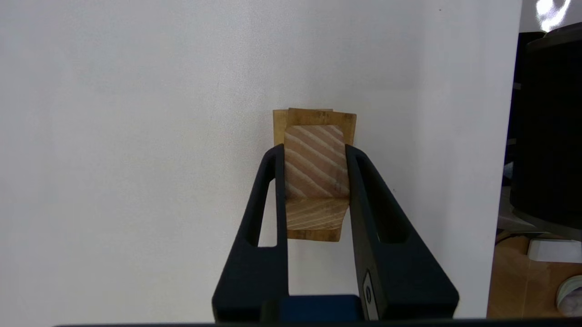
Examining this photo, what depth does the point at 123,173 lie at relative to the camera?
169 mm

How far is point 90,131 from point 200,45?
0.08 m

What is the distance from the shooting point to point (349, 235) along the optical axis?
17.9 centimetres

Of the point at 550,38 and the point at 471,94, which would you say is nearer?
the point at 471,94

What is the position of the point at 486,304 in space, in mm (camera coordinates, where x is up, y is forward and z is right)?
(-89, 190, 125)

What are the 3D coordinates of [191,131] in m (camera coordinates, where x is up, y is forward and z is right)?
(0.020, 0.165, -0.059)

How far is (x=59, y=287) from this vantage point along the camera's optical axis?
0.603 feet

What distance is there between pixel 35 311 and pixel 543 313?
140.3 centimetres

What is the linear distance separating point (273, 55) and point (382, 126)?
0.237ft

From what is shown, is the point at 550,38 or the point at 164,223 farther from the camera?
the point at 550,38

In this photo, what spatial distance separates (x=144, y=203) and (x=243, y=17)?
11.9 cm

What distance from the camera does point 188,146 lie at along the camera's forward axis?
0.545 ft

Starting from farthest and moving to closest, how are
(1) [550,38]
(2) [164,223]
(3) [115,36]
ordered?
(1) [550,38]
(2) [164,223]
(3) [115,36]

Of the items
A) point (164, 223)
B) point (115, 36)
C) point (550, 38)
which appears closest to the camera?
point (115, 36)

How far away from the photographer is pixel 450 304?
64 mm

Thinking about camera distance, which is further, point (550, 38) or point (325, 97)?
point (550, 38)

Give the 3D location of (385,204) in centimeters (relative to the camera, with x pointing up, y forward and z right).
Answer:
(-1.2, 9.8, 3.0)

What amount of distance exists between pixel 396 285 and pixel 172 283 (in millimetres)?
160

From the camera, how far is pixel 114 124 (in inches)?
6.42

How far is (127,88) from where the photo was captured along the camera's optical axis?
0.522 ft

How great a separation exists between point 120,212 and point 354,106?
0.494 ft

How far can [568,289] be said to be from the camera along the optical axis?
1005 mm

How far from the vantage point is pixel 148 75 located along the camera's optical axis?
0.518ft
